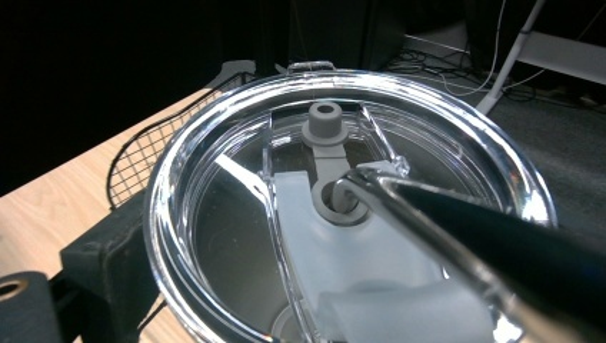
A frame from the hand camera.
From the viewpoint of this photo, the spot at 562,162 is five feet away.
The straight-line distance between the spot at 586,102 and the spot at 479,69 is two feet.
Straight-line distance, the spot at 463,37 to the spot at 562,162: three feet.
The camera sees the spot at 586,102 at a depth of six feet.
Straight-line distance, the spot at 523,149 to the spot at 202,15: five feet.
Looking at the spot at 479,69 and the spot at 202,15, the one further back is the spot at 479,69.
